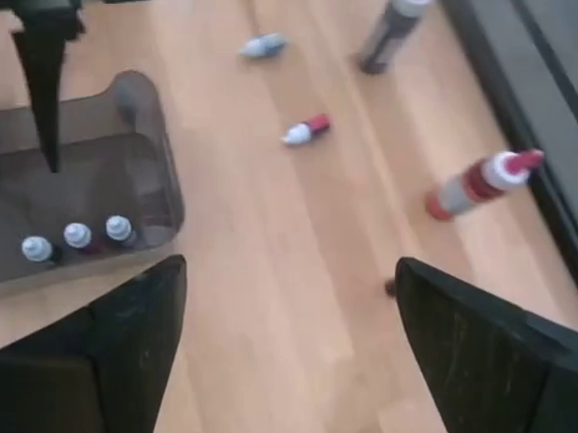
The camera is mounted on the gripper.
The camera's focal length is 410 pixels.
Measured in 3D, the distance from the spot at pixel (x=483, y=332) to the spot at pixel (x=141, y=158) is 0.341 meters.
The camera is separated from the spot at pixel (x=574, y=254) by 0.418 meters.
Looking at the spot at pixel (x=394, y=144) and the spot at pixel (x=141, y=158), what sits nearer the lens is the spot at pixel (x=141, y=158).
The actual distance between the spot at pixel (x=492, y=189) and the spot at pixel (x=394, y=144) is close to 0.115 meters.
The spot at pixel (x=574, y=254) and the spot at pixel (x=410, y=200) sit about 0.170 meters from each other.
